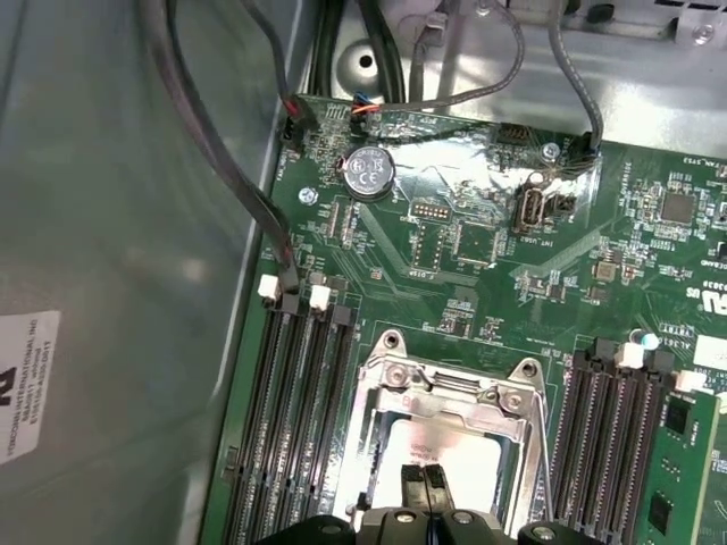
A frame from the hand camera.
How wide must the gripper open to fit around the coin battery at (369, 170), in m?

0.021 m

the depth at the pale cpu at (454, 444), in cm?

17.2 cm

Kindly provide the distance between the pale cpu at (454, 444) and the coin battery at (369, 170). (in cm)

11.2 cm

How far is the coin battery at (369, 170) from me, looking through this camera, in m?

0.183 m

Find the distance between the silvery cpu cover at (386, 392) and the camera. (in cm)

17.7 cm

